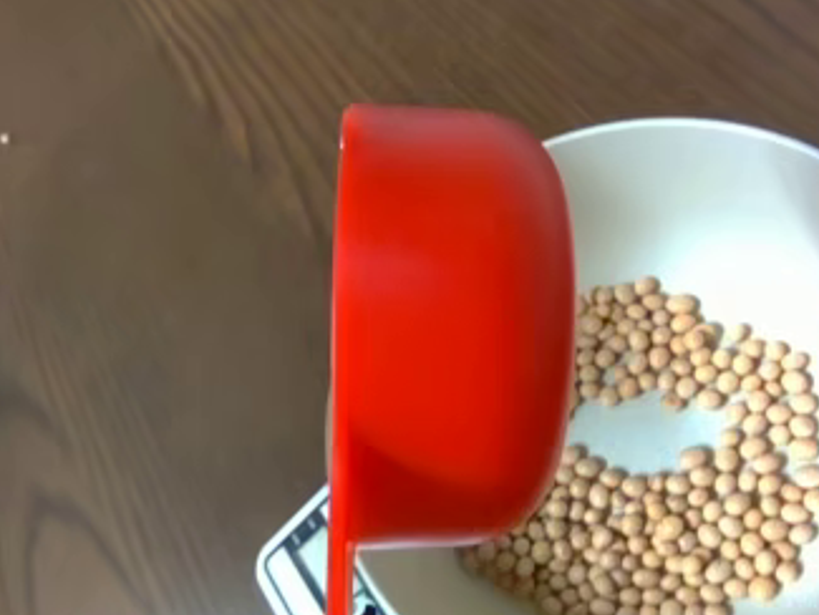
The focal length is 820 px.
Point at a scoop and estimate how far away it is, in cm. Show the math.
Location: (452, 238)
Opposite edges: (330, 403), (564, 408)
Size in pixels = sqrt((564 - 330)^2 + (408 - 403)^2) = 234 px
Actual size ≈ 2.8 cm
Depth = focal length * actual size / size in pixels = 820 * 2.8 / 234 = 9.8 cm
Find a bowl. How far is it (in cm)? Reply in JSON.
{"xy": [721, 210], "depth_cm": 23.8}
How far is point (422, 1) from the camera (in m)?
0.418
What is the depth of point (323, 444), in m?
0.374
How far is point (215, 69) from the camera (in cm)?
48.4
